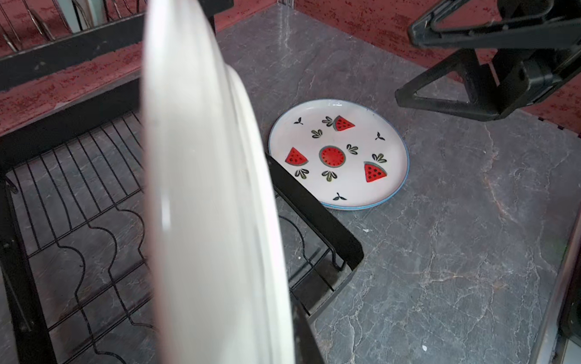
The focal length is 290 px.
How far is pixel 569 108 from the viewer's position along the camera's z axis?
0.578m

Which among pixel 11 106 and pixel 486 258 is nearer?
pixel 486 258

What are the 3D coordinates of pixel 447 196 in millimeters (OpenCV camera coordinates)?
(217, 16, 435)

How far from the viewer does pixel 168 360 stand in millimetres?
63

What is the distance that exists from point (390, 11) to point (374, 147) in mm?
386

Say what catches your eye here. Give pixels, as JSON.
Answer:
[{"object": "white plate", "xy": [210, 210]}]

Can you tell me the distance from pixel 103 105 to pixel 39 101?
19.1 centimetres

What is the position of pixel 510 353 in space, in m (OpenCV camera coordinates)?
(0.218, 0.158, 0.331)

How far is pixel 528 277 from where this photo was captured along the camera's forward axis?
37.8 centimetres

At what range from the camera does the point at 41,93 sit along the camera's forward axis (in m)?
0.479

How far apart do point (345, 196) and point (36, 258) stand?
0.393 meters

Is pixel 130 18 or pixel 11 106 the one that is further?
pixel 11 106

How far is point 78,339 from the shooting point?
0.967 feet

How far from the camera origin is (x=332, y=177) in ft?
1.399

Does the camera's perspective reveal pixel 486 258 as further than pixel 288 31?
No

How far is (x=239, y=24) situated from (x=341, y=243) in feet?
1.913

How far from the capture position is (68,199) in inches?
14.19

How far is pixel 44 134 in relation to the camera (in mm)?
374
